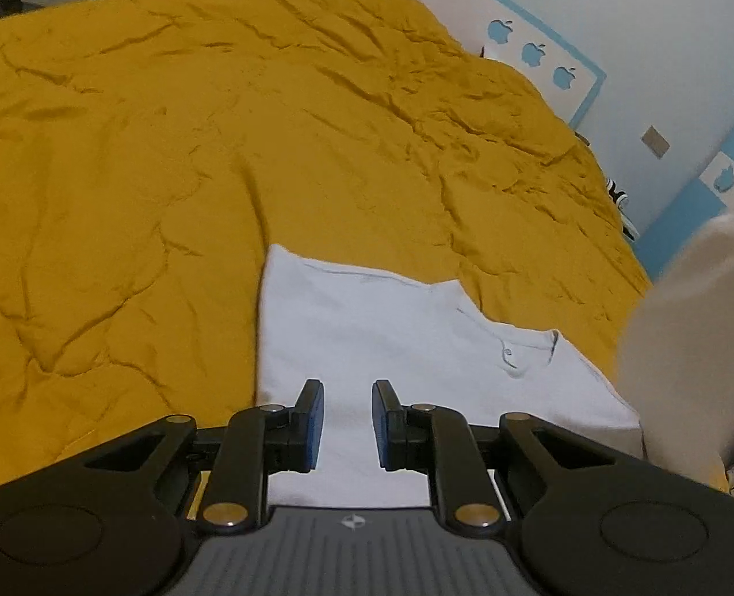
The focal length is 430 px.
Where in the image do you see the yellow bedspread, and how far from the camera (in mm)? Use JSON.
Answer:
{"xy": [121, 163], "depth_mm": 346}

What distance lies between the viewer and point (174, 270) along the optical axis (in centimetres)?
30.8

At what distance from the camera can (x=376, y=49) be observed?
3.509 ft

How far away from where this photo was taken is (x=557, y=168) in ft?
3.96

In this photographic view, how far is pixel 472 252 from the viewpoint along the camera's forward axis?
22.44 inches

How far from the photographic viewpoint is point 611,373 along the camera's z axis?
0.55m

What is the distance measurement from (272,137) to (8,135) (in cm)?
33.0

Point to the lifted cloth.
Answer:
(696, 341)

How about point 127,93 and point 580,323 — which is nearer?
point 127,93

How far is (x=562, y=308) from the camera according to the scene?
59.0cm

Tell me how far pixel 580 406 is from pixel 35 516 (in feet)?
1.63

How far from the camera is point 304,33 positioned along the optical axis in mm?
917

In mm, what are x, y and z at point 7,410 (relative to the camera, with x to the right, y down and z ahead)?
(-198, 64, 170)

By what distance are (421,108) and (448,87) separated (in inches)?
8.76

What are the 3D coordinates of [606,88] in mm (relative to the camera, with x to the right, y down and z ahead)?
(1078, -924, 1540)

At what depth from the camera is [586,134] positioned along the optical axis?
169.7cm

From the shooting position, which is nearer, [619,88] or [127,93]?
[127,93]

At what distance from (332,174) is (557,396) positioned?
0.38m

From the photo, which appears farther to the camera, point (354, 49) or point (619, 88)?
point (619, 88)

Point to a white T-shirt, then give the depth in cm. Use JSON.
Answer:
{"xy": [408, 329], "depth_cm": 37.5}
